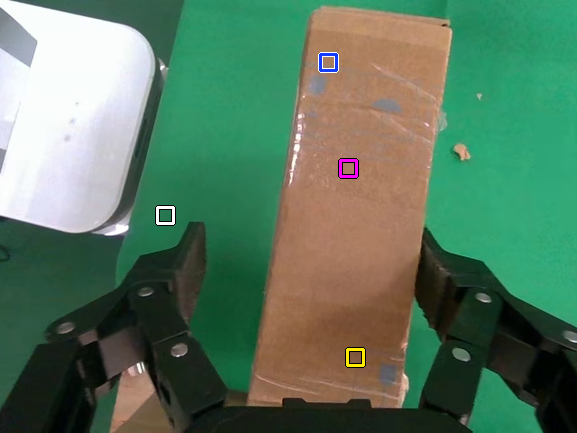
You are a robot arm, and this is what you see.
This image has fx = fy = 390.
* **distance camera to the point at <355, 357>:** 13.1 centimeters.
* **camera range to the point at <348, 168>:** 13.4 centimeters.
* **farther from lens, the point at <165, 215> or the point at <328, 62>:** The point at <165, 215>.
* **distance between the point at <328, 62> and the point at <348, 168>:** 3.7 centimeters.
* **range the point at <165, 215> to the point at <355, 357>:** 30.3 centimeters.
